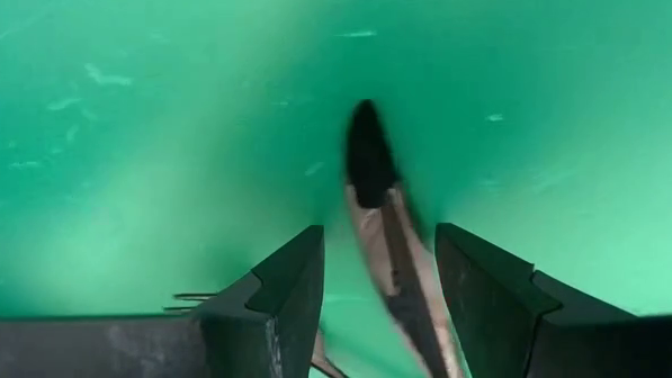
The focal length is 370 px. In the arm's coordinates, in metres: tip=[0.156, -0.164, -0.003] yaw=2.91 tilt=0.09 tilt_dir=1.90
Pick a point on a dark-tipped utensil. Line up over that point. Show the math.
Dark-tipped utensil: at (369, 158)
Where the gripper would land: (378, 236)
Gap right in the image: about -0.003 m
Gap up in the image: about 0.025 m
Image right, in the arm's axes = (cos(yaw), sin(yaw)) = (cos(2.91), sin(2.91)) = (-0.973, 0.230)
Image up, in the arm's axes = (-sin(yaw), cos(yaw)) = (-0.230, -0.973)
Move = gap right * image right + gap up * image up = -0.003 * (-0.973, 0.230) + 0.025 * (-0.230, -0.973) = (-0.003, -0.025) m
Goal = tip + move = (0.156, -0.164) + (-0.003, -0.025) = (0.153, -0.189) m
Distance to move = sqrt((-0.003)^2 + (-0.025)^2) = 0.025 m
Lined up before the move (within 0.02 m)? 0.025 >= 0.02, so no
